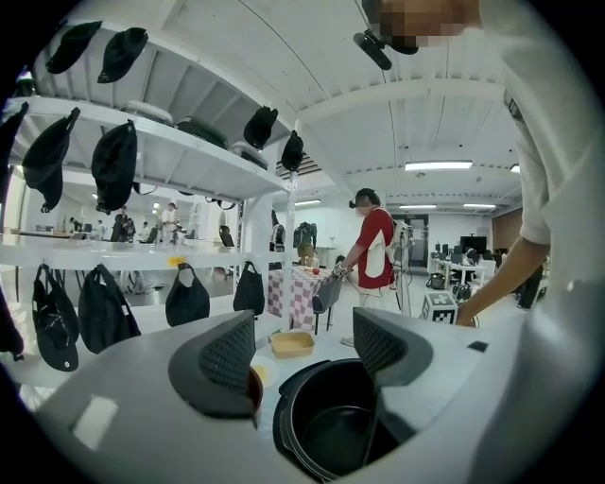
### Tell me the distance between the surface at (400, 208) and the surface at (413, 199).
about 0.52 metres

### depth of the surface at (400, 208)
about 4.24 metres

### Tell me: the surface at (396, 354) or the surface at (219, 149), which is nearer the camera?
the surface at (396, 354)

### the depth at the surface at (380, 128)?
about 1.69 metres

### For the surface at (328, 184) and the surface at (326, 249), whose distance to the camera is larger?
the surface at (326, 249)

